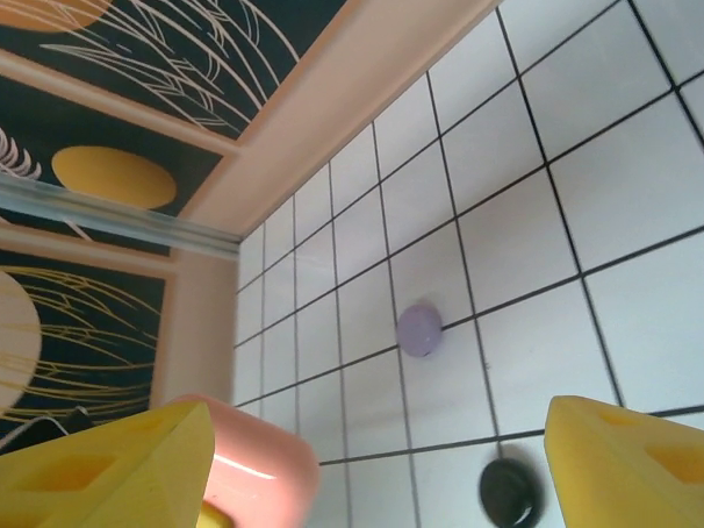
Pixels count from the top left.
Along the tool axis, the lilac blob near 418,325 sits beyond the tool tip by 11.1 in.
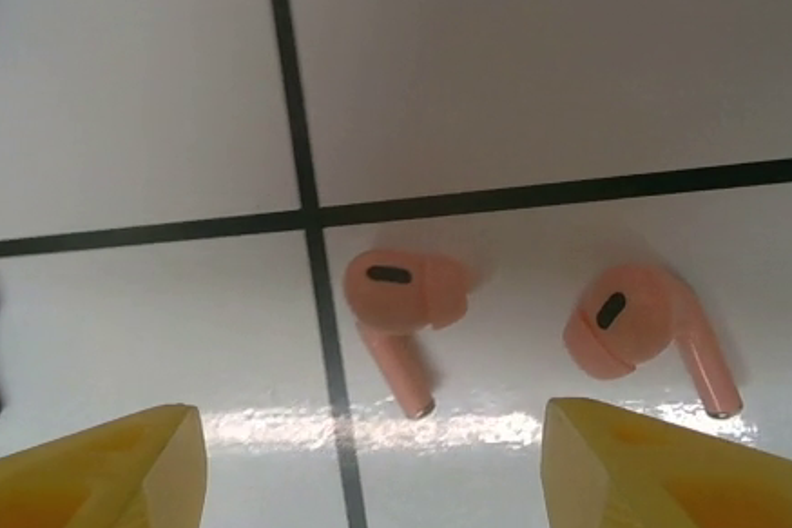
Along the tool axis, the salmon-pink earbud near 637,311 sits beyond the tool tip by 1.0 in.
